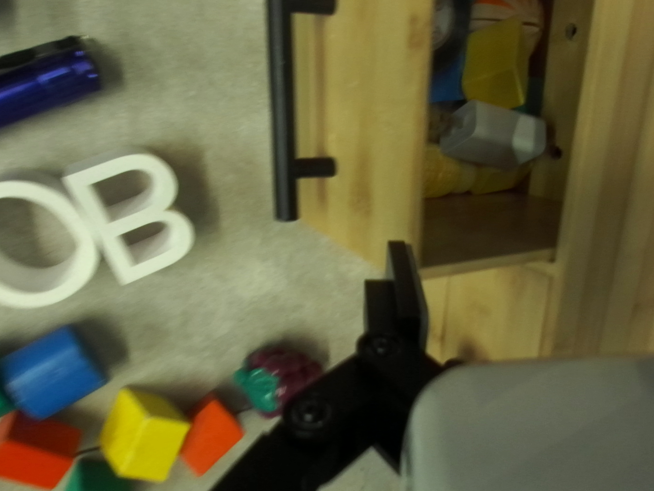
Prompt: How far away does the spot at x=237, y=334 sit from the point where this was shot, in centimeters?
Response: 34.8

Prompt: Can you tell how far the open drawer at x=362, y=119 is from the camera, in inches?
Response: 8.5

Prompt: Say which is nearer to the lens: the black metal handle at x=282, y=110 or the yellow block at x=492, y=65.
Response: black metal handle

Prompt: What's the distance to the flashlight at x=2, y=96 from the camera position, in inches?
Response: 9.2

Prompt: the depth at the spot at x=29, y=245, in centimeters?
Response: 27.7

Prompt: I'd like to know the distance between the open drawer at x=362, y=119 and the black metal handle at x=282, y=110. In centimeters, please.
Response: 3.9

